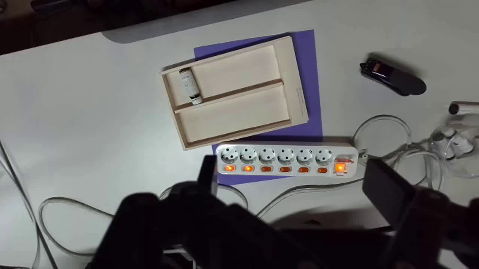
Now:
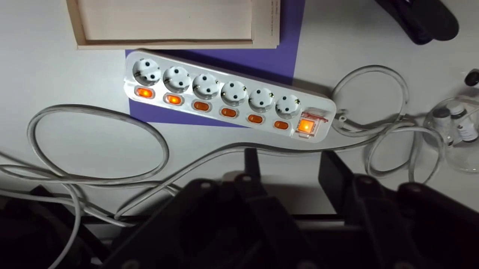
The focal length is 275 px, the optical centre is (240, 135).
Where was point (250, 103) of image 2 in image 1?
[298, 160]
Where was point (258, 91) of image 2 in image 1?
[301, 151]
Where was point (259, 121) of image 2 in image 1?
[306, 170]
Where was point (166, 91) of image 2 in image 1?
[242, 164]
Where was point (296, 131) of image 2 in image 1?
[334, 172]
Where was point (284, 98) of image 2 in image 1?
[320, 151]
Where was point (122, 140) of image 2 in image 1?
hidden
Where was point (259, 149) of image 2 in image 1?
[310, 189]
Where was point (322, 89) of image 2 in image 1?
[344, 139]
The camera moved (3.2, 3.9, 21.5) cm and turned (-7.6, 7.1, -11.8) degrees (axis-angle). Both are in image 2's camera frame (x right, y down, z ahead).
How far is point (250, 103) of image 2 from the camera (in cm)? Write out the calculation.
In image 1: (298, 160)
Lens distortion: small
Without the rotation = (298, 160) rotated by (7.6, -7.1, 11.8) degrees = (261, 131)
Disparity in y = 131 - 103 = 28 px
Pixels from centre = 131 - 135 = -4 px
Depth = (focal length * move down - pixels from centre * move ahead) / disparity = (275 * 3.9 - (-4) * 21.5) / 28 = (1072.5 - (-86)) / 28 = 1158.5 / 28 = 41.4 cm
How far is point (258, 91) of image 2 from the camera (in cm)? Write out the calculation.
In image 1: (301, 151)
Lens distortion: small
Without the rotation = (301, 151) rotated by (7.6, -7.1, 11.8) degrees = (265, 123)
Disparity in y = 123 - 91 = 32 px
Pixels from centre = 123 - 135 = -12 px
Depth = (focal length * move down - pixels from centre * move ahead) / disparity = (275 * 3.9 - (-12) * 21.5) / 32 = (1072.5 - (-258)) / 32 = 1330.5 / 32 = 41.6 cm
